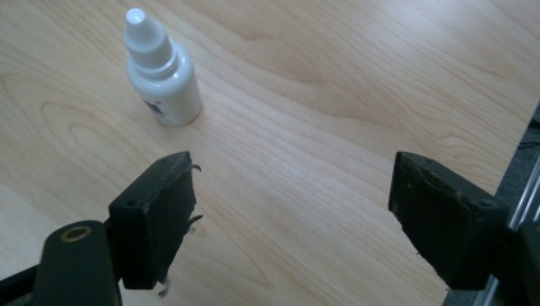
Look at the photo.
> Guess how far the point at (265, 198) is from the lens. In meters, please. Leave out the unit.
0.172
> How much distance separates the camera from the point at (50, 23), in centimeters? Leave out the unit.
17.4
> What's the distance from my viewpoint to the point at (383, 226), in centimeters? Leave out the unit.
17.9
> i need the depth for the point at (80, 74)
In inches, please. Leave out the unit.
6.7
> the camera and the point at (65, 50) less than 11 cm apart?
No.
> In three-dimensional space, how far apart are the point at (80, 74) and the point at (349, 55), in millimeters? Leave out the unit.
179
